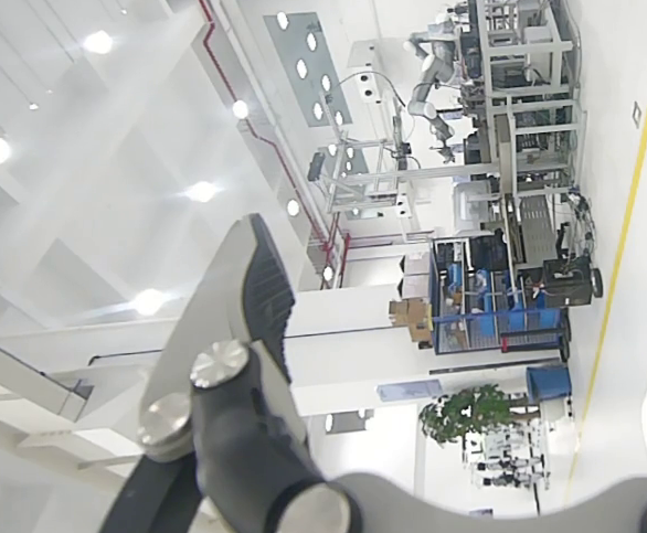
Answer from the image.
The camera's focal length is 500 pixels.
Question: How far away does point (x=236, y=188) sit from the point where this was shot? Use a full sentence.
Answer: The distance between the lens and point (x=236, y=188) is 8515 millimetres.

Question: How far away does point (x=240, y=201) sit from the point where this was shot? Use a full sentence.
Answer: The distance between the lens and point (x=240, y=201) is 8551 millimetres.

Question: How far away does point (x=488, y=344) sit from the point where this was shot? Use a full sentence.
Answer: The distance between the lens and point (x=488, y=344) is 6215 millimetres.

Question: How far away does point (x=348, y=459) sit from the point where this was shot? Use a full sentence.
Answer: The distance between the lens and point (x=348, y=459) is 8988 millimetres.

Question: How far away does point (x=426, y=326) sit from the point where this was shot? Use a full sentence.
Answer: The distance between the lens and point (x=426, y=326) is 6256 millimetres.

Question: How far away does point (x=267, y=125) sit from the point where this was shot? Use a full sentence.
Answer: The distance between the lens and point (x=267, y=125) is 8834 millimetres.

